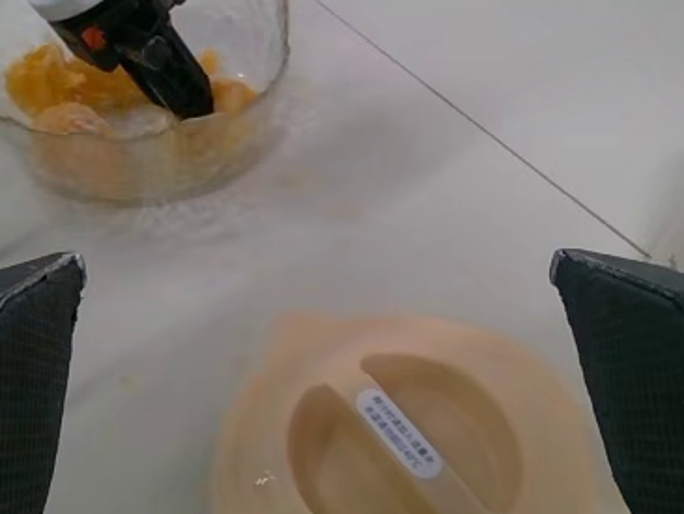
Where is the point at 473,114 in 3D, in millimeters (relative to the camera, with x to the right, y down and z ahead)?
(79, -86, 457)

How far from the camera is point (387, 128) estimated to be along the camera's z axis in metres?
0.441

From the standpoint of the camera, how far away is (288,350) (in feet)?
0.977

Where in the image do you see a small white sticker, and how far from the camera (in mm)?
(395, 430), 267 mm

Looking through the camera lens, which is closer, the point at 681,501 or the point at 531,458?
the point at 681,501

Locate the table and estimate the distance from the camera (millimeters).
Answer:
(451, 133), 440 millimeters

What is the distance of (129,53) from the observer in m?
0.349

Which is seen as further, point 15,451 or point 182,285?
point 182,285

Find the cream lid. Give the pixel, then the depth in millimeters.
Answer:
(408, 477), 258 millimeters

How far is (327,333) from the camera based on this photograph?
0.302 meters

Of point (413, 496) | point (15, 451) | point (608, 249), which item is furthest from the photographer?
point (608, 249)

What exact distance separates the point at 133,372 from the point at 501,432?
14.7 centimetres

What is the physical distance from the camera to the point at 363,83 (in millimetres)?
472

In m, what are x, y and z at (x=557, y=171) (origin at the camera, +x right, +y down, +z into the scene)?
(0.118, -0.048, 0.422)

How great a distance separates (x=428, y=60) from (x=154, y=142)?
23.0cm

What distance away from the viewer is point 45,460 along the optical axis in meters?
0.082

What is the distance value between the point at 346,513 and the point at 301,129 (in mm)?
241

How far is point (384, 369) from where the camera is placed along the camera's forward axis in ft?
0.955

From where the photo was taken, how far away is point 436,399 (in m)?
0.286
